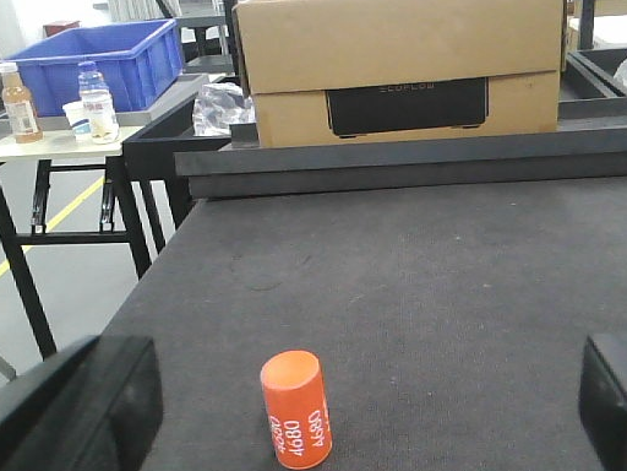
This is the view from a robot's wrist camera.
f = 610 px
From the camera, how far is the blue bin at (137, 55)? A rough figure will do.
1.52 meters.
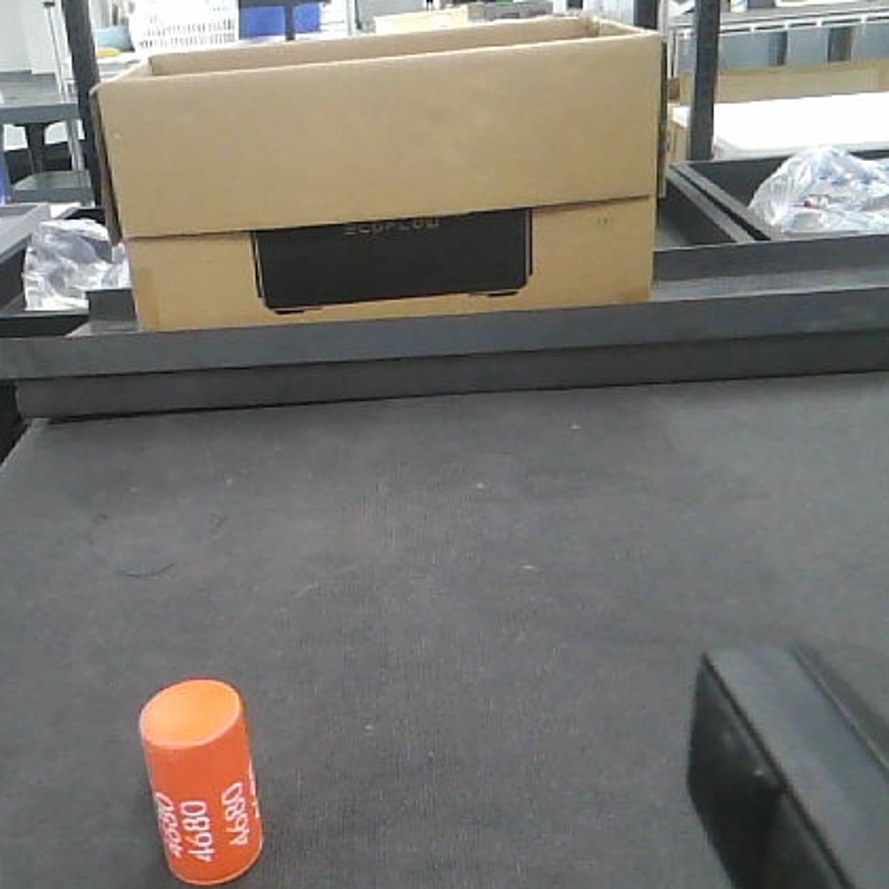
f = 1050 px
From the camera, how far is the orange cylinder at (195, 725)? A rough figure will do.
0.45 meters.
